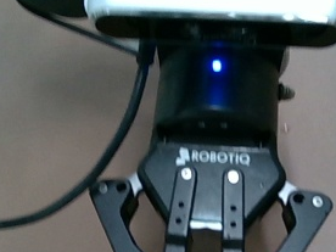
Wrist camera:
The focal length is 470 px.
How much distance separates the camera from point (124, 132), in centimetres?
27.6 centimetres
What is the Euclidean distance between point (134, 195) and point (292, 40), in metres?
0.112 metres
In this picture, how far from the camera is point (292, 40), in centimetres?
20.9 centimetres
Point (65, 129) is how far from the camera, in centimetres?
45.9 centimetres
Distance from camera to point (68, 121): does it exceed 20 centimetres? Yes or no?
yes
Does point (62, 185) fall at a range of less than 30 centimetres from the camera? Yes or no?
no
